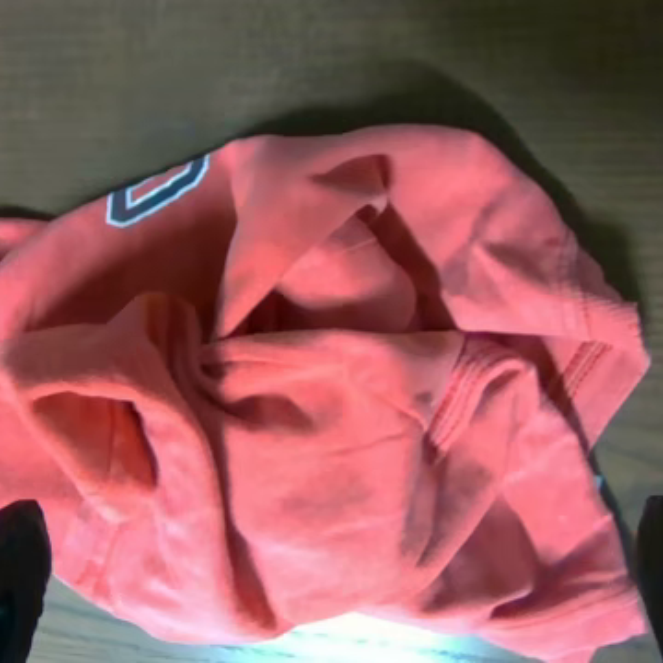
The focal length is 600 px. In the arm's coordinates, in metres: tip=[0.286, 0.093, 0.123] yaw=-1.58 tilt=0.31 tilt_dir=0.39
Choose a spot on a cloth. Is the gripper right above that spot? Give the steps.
Cloth: at (291, 365)
Where the gripper would land: (372, 405)
Offset right in the picture ≈ -0.024 m
Offset up in the picture ≈ 0.012 m
Picture right, in the arm's axes = (cos(yaw), sin(yaw)) = (cos(-1.58), sin(-1.58)) = (-0.009, -1.000)
Picture up, in the arm's axes = (-sin(yaw), cos(yaw)) = (1.000, -0.009)
Move = offset right * picture right + offset up * picture up = -0.024 * (-0.009, -1.000) + 0.012 * (1.000, -0.009) = (0.012, 0.024) m
Target = tip + move = (0.286, 0.093) + (0.012, 0.024) = (0.298, 0.117) m
Length of the move = sqrt(0.012^2 + 0.024^2) = 0.027 m
Lined up (within 0.02 m)? 0.027 >= 0.02, so no
